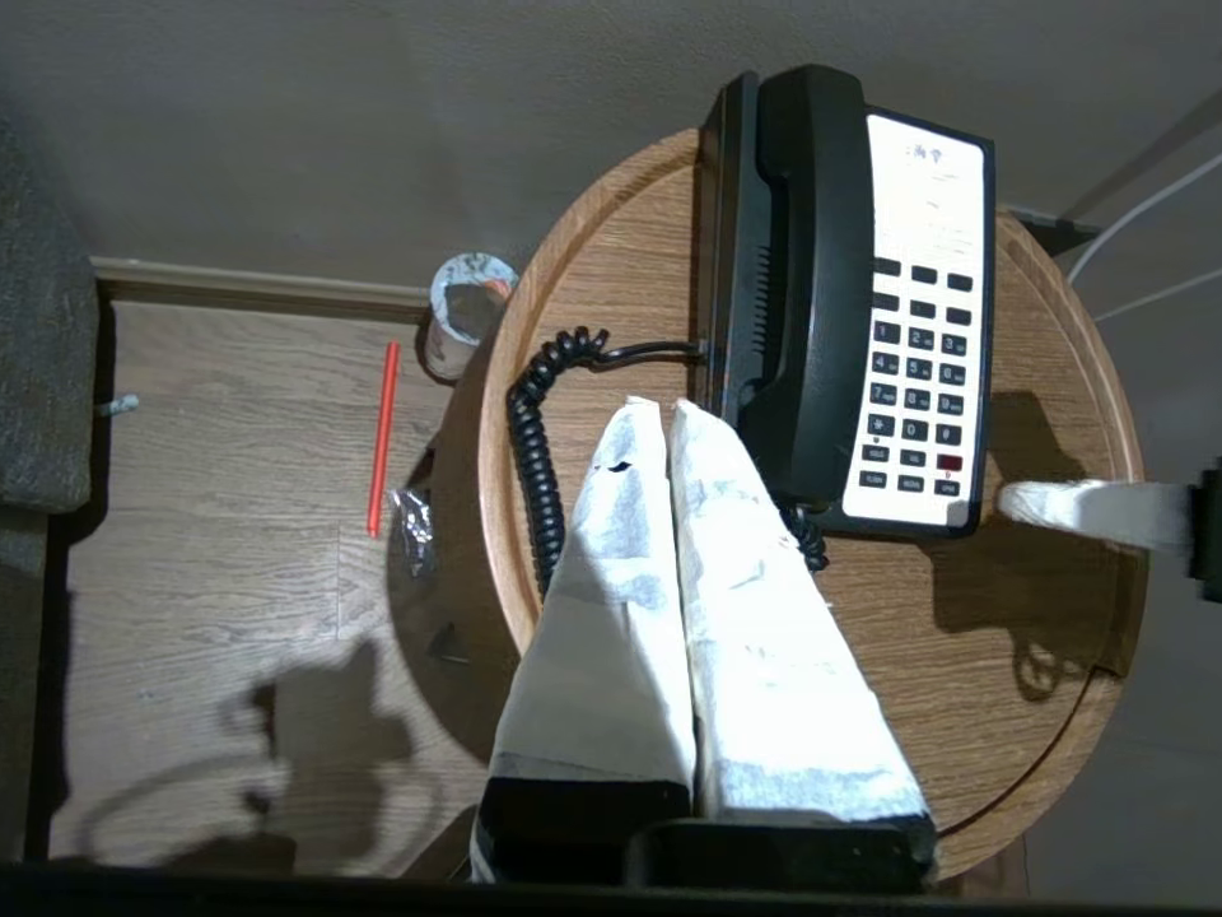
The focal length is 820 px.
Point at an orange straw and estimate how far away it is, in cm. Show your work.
Pixel: (388, 380)
Opposite edges: (371, 536), (393, 341)
Span in the image = √((393 - 371)² + (536 - 341)²) = 196 px
True span ≈ 23.5 cm
Depth = focal length × true span / span in the image = 820 × 23.5 / 196 = 98.3 cm
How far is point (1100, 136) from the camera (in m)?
0.611
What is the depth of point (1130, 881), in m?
0.955
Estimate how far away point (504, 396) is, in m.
0.372
